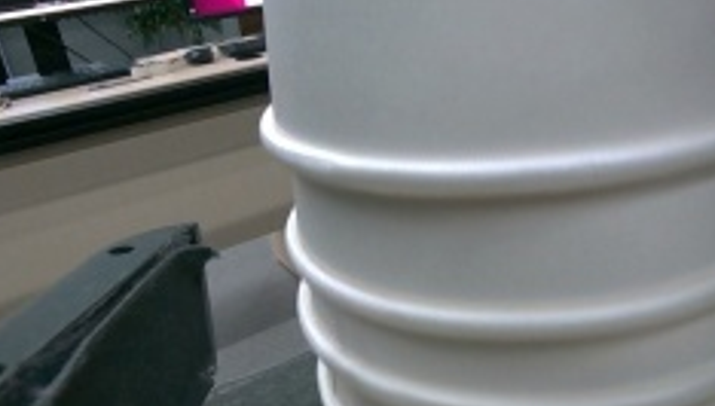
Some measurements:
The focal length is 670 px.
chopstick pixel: no chopstick in this image
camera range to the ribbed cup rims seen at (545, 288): 6.3 centimetres
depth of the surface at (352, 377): 7.8 centimetres
